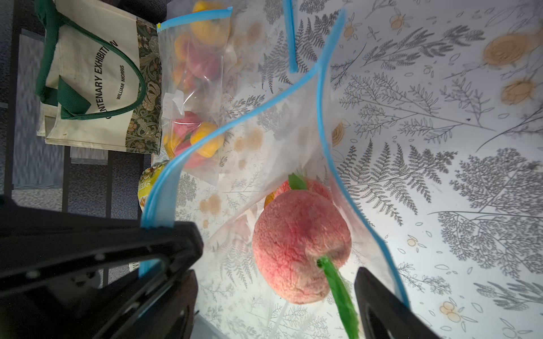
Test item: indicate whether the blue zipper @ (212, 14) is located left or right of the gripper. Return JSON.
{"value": "left"}
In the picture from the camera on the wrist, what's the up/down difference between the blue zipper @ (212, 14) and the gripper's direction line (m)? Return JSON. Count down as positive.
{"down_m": -0.165}
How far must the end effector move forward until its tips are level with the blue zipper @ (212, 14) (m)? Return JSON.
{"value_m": 0.334}
